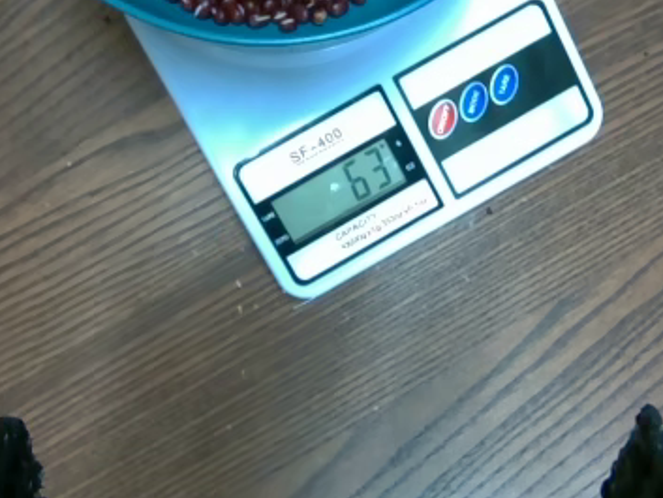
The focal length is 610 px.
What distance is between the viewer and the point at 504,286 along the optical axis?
0.265 meters

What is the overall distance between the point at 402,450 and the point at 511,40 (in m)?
0.177

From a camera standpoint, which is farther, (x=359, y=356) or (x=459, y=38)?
(x=359, y=356)

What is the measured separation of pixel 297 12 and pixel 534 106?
103 millimetres

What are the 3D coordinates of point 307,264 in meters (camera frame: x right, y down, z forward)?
(-0.010, 0.006, 0.246)

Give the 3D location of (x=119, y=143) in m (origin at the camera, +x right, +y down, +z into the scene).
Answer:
(-0.089, -0.044, 0.256)

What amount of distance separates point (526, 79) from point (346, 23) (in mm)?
81

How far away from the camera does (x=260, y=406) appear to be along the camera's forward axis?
263mm

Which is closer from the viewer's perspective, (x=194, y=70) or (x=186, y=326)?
(x=194, y=70)

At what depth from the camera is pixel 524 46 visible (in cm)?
24.2

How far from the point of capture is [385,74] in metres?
0.238

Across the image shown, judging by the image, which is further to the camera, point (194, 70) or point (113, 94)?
point (113, 94)

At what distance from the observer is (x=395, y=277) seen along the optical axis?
0.263 meters

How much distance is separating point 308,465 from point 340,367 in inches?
1.76

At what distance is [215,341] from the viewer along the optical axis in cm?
26.1

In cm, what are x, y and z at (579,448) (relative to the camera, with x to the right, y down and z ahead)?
(11.0, 8.8, 26.9)

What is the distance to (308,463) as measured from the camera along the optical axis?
26.5 centimetres

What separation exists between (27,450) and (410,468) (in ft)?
0.656

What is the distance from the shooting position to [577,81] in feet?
0.806

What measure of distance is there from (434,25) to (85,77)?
14.6 cm

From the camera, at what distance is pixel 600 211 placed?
0.266m
